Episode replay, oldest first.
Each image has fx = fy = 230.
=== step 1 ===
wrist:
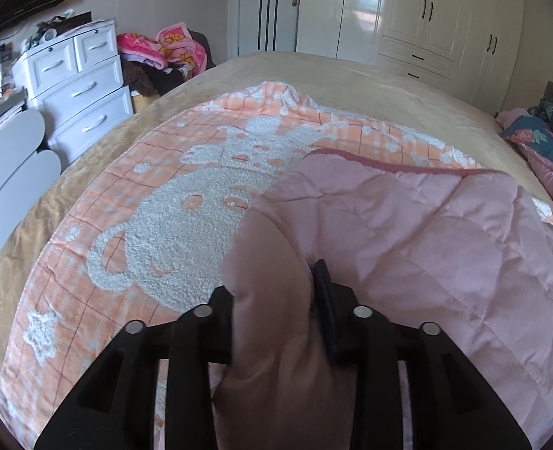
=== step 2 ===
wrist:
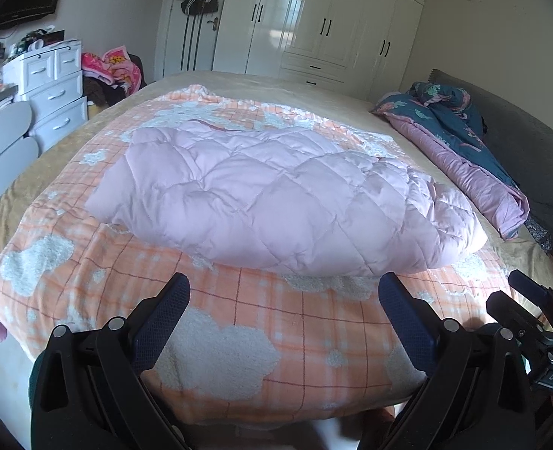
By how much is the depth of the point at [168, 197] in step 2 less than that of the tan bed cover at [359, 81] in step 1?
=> 20.0 inches
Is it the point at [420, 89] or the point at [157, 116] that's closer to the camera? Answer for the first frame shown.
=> The point at [157, 116]
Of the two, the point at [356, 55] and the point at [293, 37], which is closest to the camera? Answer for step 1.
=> The point at [356, 55]
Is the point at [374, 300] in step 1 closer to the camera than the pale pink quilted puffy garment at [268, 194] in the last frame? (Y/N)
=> Y
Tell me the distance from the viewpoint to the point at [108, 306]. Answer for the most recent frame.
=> Approximately 7.4 inches
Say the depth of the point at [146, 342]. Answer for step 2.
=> Approximately 2.6 inches
